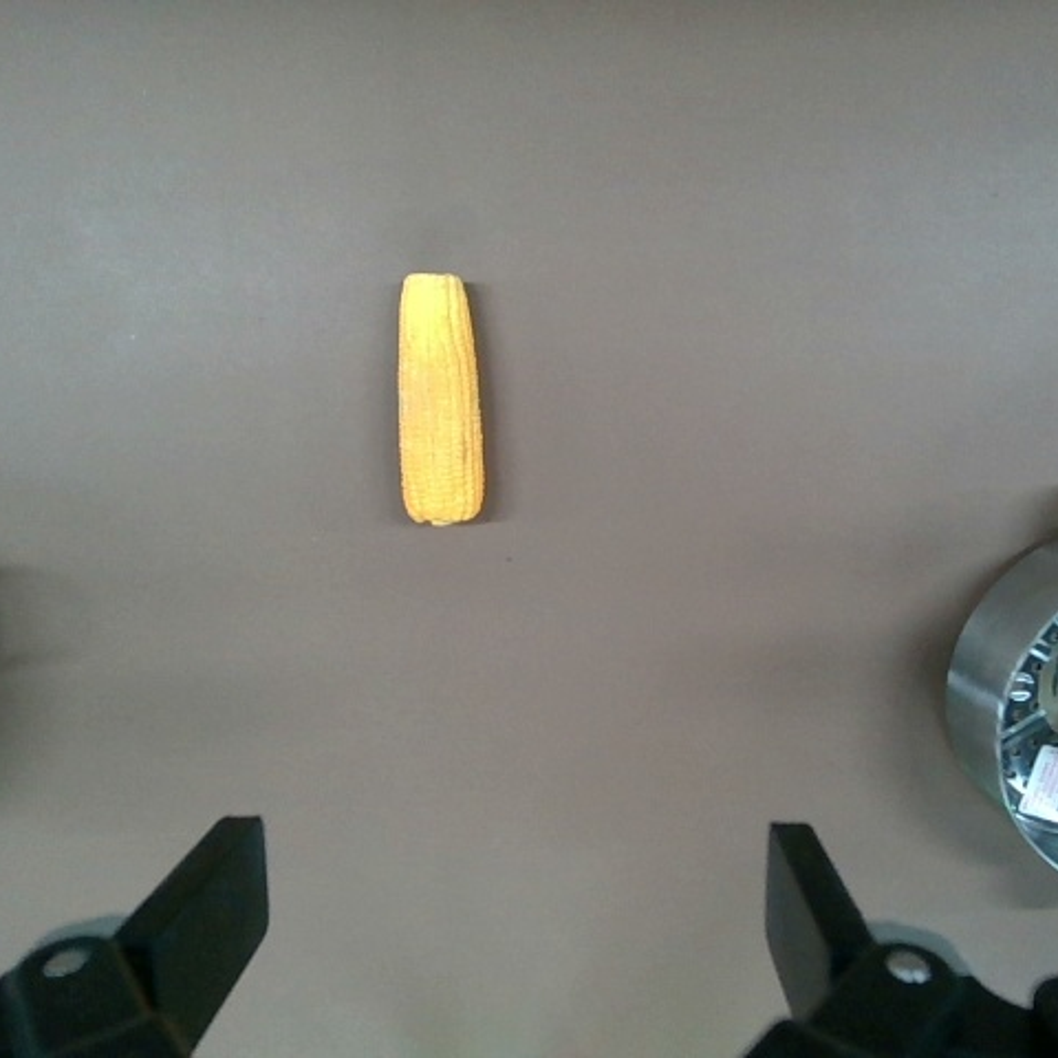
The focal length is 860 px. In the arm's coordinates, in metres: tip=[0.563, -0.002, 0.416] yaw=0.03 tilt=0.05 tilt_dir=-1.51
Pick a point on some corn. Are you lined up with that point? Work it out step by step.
Corn: pixel (439, 417)
Going straight down, the gripper lands at: (557, 518)
Gap right in the picture ≈ -0.069 m
Gap up in the picture ≈ 0.071 m
Picture right, in the arm's axes = (cos(yaw), sin(yaw)) = (cos(0.03), sin(0.03)) = (1.000, 0.030)
Picture up, in the arm's axes = (-sin(yaw), cos(yaw)) = (-0.030, 1.000)
Move = gap right · picture right + gap up · picture up = -0.069 · (1.000, 0.030) + 0.071 · (-0.030, 1.000) = (-0.071, 0.069) m
New position = tip + move = (0.563, -0.002) + (-0.071, 0.069) = (0.492, 0.067) m
Length of the move = √((-0.071)² + 0.069²) = 0.099 m
Lined up (within 0.02 m)? 0.099 ≥ 0.02, so no
